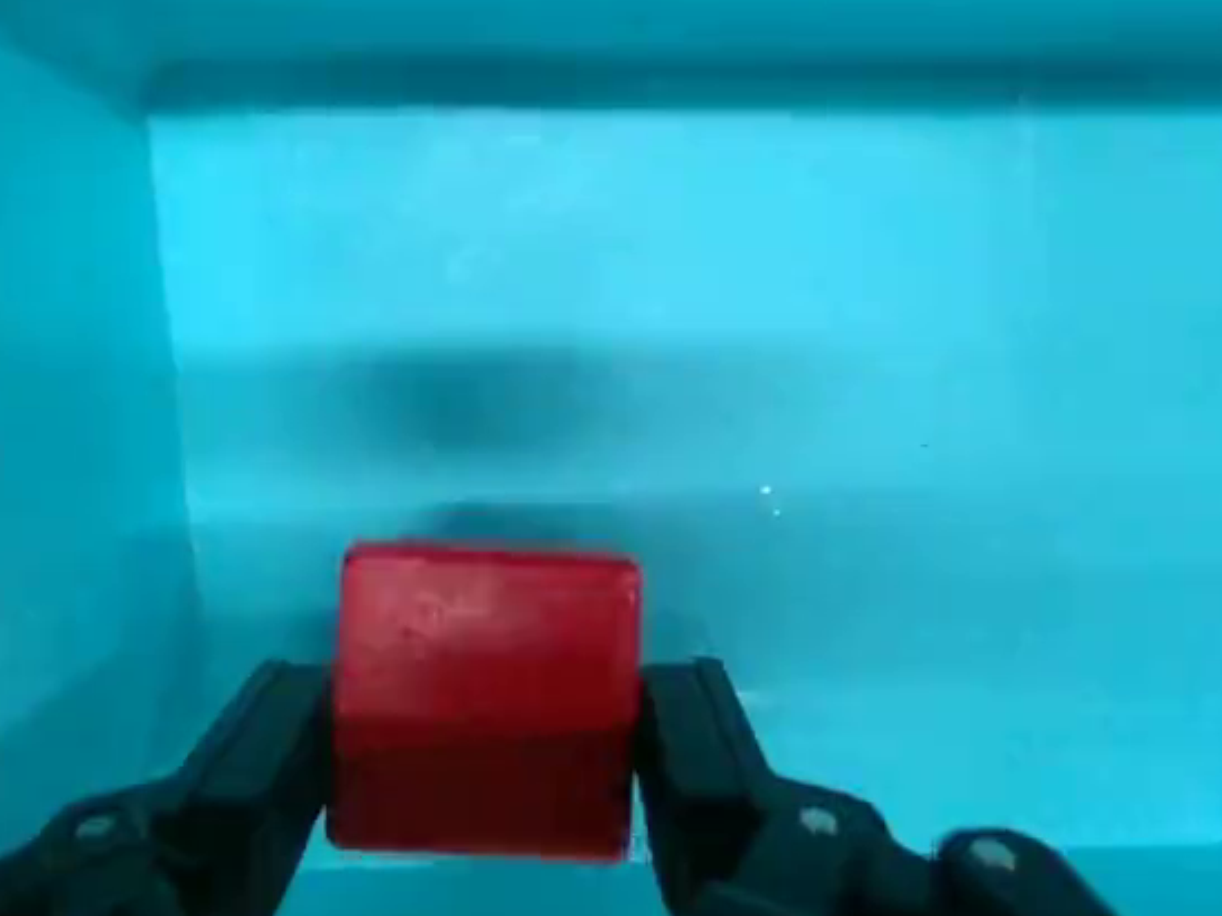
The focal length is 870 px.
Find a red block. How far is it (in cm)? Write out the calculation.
Pixel: (490, 698)
Endpoints: (330, 693), (640, 707)
Apparent size = sqrt((640 - 330)^2 + (707 - 693)^2) = 310 px
Real size ≈ 4.5 cm
Distance from the camera = focal length * real size / apparent size = 870 * 4.5 / 310 = 12.6 cm
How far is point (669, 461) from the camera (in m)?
0.22
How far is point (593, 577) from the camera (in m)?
0.12
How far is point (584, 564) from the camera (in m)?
0.13
